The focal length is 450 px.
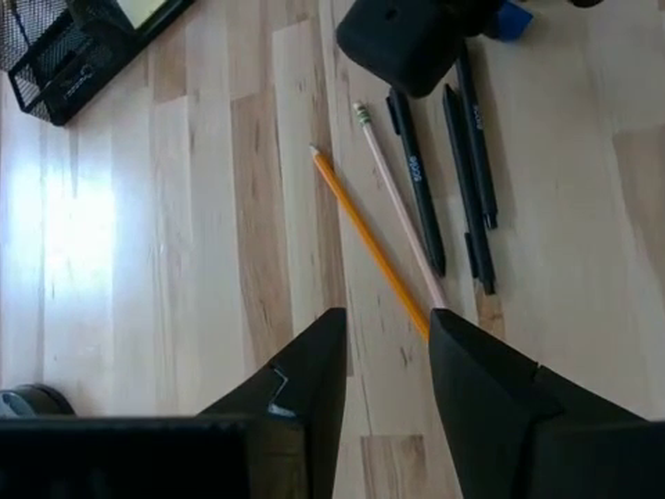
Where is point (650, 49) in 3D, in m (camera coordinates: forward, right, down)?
(0.261, 0.193, -0.122)

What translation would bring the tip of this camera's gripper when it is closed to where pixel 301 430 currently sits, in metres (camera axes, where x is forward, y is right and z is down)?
(-0.053, -0.020, 0.003)

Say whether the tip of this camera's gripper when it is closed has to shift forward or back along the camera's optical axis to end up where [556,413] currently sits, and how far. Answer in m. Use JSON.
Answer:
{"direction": "back", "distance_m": 0.051}

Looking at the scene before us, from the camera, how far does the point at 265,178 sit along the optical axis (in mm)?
360

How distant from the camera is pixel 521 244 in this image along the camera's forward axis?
0.908ft

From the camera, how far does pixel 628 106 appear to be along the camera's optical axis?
0.859ft

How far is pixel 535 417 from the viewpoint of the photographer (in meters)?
0.057

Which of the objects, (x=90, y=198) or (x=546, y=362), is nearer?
(x=546, y=362)

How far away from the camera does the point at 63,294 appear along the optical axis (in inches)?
17.14

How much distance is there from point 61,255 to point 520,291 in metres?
0.415

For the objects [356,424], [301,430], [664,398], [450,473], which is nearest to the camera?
[301,430]

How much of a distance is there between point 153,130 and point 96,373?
0.734ft

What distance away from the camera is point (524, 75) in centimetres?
28.9

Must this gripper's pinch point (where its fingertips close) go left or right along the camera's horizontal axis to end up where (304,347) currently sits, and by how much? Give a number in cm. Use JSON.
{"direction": "left", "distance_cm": 2.1}

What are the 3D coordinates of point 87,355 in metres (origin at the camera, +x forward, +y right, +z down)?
(0.413, -0.221, 0.096)

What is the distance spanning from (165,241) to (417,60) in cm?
27.2

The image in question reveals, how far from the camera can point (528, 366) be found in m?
0.073

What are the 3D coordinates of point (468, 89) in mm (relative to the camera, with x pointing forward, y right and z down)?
(295, 91, -107)

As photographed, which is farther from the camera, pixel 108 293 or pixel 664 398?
pixel 108 293

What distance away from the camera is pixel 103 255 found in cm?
42.1

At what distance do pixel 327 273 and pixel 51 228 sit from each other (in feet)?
0.997

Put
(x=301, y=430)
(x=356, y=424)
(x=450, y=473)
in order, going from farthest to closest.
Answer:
(x=356, y=424)
(x=450, y=473)
(x=301, y=430)

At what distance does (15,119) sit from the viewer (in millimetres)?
499

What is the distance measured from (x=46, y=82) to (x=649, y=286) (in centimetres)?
53.3

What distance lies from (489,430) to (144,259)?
1.252ft

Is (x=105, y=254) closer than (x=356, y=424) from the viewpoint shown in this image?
No

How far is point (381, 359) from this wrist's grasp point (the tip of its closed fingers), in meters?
0.204
